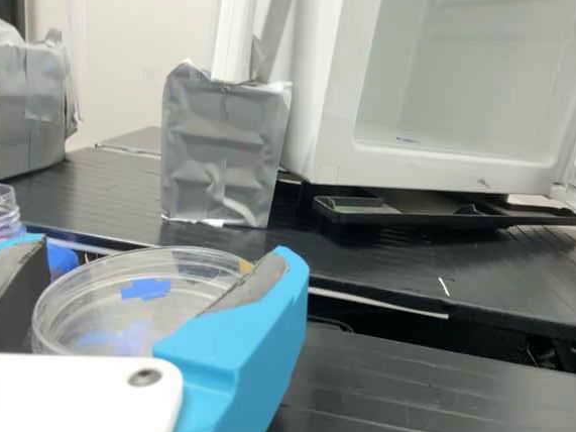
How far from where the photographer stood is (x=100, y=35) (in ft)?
3.575

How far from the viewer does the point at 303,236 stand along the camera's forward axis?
0.365 meters

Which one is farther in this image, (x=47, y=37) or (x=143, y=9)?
(x=143, y=9)

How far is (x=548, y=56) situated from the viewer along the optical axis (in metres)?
0.480

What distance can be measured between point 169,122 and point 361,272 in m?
0.180

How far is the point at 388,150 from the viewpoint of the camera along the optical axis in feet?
1.218

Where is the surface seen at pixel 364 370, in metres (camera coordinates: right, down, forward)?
(0.036, 0.072, 0.206)

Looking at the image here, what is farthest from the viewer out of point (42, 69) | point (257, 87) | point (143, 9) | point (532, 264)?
point (143, 9)

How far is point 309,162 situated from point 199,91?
0.102 m

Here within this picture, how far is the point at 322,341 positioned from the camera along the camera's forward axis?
0.221m

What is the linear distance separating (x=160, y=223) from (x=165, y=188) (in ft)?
0.099

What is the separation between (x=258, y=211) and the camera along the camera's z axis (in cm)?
36.1

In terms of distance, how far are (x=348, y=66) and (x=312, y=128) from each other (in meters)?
0.055

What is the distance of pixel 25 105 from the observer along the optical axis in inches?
15.89

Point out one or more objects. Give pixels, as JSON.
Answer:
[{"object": "clear lid", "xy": [195, 290]}]

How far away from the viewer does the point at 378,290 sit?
300 mm

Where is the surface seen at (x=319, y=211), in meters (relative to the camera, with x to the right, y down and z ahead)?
(0.026, -0.004, 0.370)

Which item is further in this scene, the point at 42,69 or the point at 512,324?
the point at 42,69
